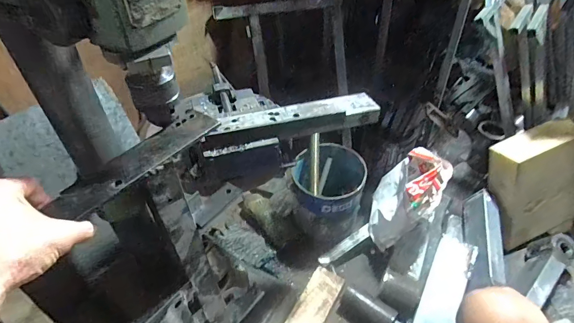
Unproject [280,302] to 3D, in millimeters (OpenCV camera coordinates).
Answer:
(-15, 330, 847)

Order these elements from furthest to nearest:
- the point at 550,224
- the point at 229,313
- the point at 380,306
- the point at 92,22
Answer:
1. the point at 550,224
2. the point at 380,306
3. the point at 229,313
4. the point at 92,22

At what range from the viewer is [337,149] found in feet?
3.305

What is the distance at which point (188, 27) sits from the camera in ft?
3.525

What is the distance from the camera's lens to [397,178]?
3.102ft

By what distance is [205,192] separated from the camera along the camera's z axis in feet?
1.977

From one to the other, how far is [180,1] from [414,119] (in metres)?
0.890

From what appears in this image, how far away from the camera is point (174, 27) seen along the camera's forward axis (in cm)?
35.8

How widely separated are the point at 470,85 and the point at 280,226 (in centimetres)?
89.0

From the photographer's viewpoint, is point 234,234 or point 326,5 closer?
point 234,234

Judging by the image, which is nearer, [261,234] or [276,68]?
[261,234]

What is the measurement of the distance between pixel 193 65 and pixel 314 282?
0.738m

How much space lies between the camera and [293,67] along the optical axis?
53.55 inches

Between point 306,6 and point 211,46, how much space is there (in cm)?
32.8

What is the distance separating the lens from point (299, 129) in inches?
24.63

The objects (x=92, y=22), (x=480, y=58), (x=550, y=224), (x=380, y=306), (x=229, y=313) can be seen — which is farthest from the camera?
(x=480, y=58)

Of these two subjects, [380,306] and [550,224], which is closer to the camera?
[380,306]

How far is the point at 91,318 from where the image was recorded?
35.91 inches

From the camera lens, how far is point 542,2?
89.4 centimetres

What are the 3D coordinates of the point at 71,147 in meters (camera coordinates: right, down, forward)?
(-0.354, -0.023, 0.595)

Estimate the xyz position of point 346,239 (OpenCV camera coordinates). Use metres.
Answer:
(0.162, 0.211, 0.982)

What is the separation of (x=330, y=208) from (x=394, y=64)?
506 millimetres

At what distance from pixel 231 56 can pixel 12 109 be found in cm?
65.8
